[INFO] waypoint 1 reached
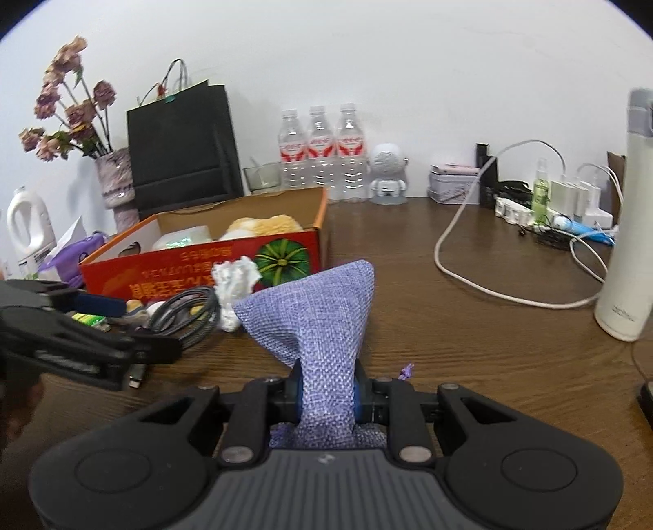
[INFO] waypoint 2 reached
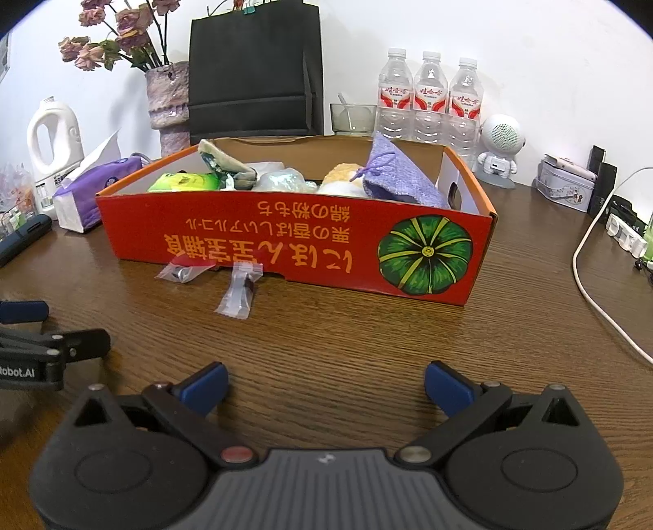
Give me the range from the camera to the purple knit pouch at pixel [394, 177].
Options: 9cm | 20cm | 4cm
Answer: 20cm
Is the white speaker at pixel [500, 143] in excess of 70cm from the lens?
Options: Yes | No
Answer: No
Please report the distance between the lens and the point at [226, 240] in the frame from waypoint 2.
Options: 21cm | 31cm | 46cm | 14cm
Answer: 21cm
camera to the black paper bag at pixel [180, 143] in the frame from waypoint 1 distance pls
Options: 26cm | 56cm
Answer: 56cm
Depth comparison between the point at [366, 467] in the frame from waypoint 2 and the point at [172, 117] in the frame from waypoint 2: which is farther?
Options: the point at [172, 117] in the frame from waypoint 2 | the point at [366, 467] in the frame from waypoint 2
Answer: the point at [172, 117] in the frame from waypoint 2
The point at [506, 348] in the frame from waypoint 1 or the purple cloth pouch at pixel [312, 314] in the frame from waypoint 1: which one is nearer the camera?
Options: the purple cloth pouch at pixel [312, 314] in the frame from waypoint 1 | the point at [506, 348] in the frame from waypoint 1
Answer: the purple cloth pouch at pixel [312, 314] in the frame from waypoint 1
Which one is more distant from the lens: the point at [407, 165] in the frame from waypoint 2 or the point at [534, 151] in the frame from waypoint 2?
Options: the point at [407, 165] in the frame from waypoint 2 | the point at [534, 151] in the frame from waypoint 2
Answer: the point at [534, 151] in the frame from waypoint 2
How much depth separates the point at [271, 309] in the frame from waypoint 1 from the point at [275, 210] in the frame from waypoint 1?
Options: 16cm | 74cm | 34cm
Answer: 34cm
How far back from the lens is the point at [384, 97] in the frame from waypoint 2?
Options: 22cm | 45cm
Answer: 45cm
